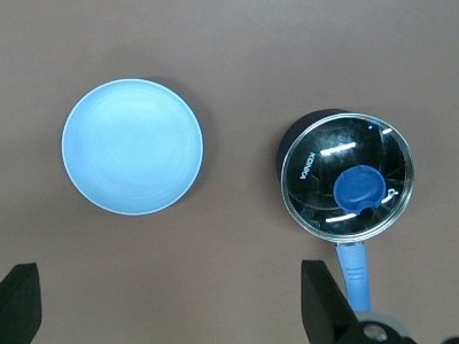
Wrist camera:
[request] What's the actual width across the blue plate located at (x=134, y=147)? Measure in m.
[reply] 0.199 meters
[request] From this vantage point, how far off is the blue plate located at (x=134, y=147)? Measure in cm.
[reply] 65.0 centimeters or so.
